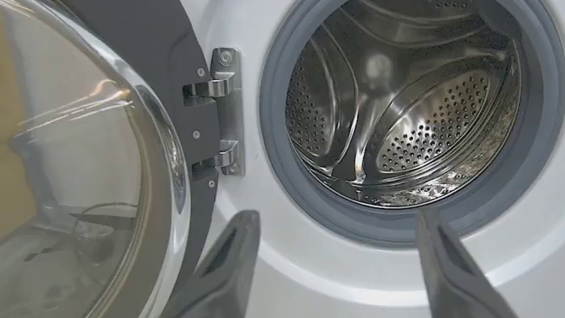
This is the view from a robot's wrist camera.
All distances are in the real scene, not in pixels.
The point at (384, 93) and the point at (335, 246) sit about 405mm from each other.
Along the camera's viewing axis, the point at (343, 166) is 852mm out.
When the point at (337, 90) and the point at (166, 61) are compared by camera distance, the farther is the point at (337, 90).
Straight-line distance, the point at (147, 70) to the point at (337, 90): 512mm.
